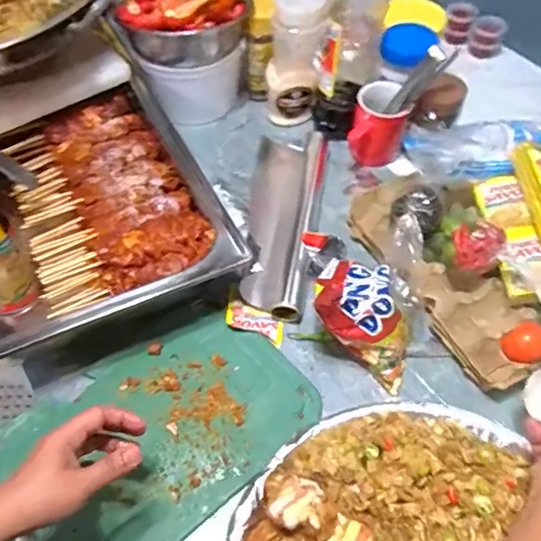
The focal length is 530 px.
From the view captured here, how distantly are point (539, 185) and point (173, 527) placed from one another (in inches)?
21.60

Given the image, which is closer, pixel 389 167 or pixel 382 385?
pixel 382 385

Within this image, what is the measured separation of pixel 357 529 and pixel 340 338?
0.647 ft

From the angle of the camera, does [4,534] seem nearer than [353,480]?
Yes

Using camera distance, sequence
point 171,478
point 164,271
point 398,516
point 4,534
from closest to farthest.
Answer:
point 4,534 < point 398,516 < point 171,478 < point 164,271

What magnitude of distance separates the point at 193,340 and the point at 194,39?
0.414 m

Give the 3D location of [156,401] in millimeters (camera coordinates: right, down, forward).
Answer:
(-127, 146, 571)

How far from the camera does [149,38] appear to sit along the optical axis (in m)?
0.729

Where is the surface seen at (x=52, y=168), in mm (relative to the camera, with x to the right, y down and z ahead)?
(-309, -143, 733)

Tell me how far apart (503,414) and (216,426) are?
1.020ft

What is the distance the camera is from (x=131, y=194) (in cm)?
65.9

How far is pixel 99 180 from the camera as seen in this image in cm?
68.2

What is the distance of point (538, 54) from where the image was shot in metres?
1.281

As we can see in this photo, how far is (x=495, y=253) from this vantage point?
0.593 m

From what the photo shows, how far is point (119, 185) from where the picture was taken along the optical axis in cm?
67.0

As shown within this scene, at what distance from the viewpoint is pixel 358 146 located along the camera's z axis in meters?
0.780

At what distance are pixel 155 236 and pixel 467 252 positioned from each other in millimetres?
346

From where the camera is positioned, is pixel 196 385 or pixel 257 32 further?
pixel 257 32

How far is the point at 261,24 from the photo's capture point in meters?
0.797

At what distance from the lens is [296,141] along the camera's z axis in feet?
2.812

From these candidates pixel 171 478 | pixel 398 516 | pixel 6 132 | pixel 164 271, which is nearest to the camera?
pixel 398 516

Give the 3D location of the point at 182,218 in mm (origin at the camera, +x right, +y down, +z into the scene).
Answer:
(-106, -61, 623)
